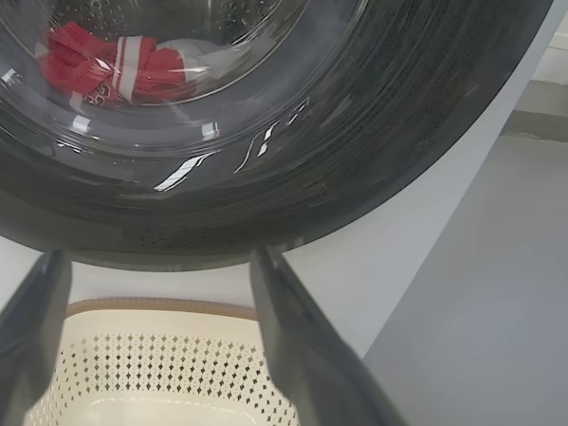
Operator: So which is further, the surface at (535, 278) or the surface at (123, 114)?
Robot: The surface at (535, 278) is deeper.
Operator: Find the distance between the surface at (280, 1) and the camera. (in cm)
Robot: Around 37.0 centimeters.
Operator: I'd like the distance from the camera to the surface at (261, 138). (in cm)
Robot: Around 36.8 centimeters.
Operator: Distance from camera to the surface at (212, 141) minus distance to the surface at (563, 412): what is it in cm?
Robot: -31.6 centimeters.
